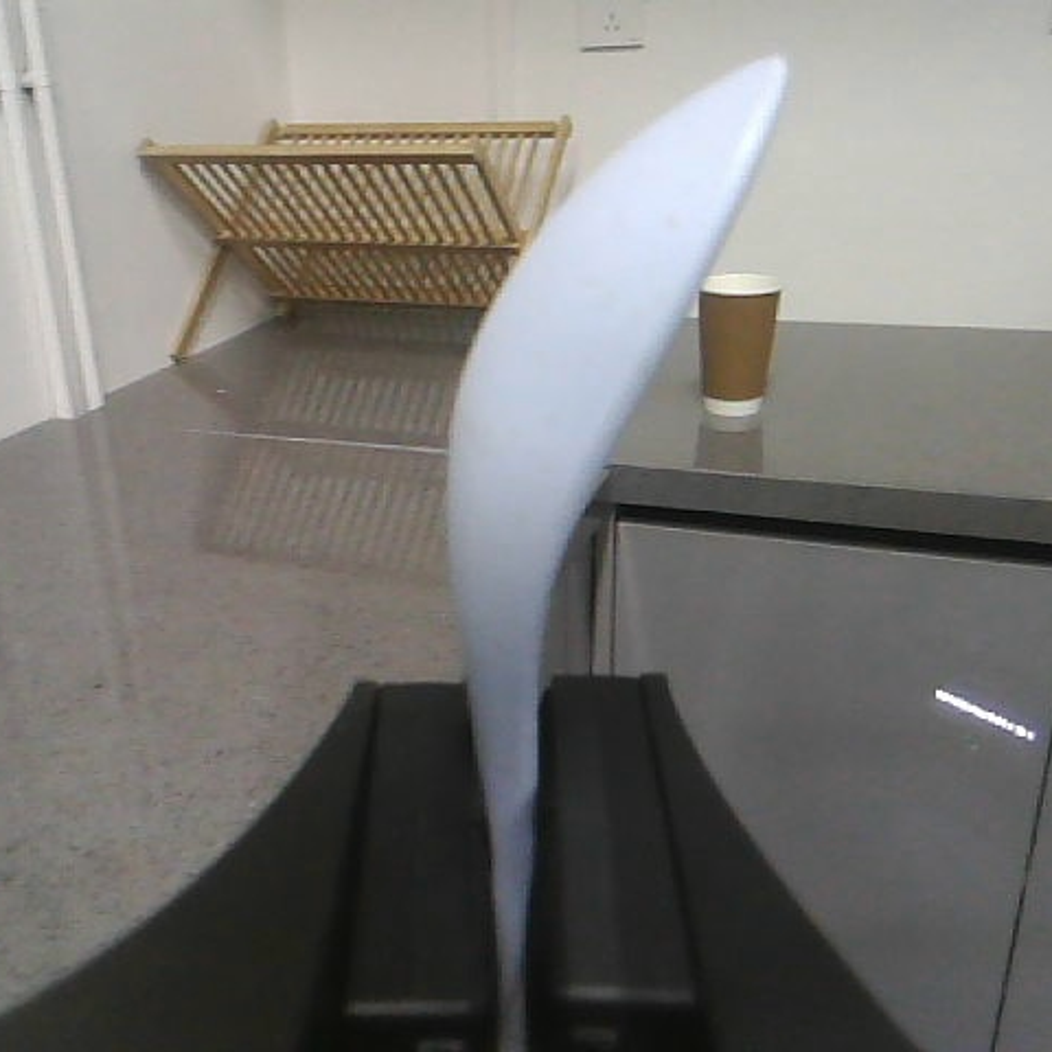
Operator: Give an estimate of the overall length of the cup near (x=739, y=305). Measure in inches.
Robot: 5.9 inches
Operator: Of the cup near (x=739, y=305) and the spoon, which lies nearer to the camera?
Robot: The spoon
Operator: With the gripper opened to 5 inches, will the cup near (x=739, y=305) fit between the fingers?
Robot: Yes
